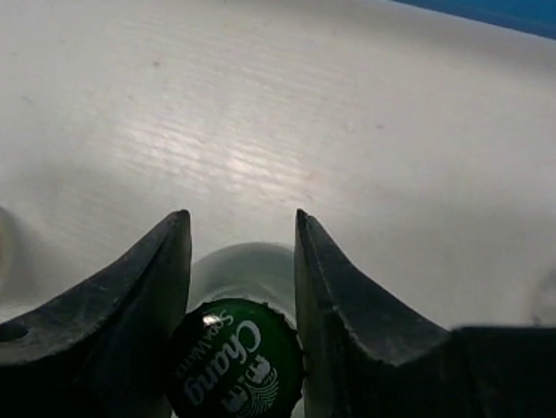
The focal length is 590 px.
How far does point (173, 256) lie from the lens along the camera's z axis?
117 mm

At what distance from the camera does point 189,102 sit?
12.00 inches

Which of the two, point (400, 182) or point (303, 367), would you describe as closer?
point (303, 367)

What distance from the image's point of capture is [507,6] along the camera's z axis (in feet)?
0.908

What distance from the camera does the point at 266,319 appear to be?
0.366 feet

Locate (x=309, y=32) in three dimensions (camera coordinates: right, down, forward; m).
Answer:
(0.016, -0.092, 0.299)

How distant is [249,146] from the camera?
0.296 m

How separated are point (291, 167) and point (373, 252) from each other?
0.057 metres

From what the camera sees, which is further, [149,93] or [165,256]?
[149,93]

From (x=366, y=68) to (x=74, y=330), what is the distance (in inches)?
9.51

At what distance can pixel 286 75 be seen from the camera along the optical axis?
298 mm

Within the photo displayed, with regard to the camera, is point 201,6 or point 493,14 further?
point 201,6

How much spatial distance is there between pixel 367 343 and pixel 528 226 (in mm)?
223

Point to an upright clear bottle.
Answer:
(236, 376)

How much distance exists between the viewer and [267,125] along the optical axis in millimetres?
296

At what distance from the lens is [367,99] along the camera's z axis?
0.950ft

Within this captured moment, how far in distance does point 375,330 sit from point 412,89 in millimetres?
228

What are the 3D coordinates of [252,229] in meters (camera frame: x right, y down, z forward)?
(-0.013, 0.010, 0.290)
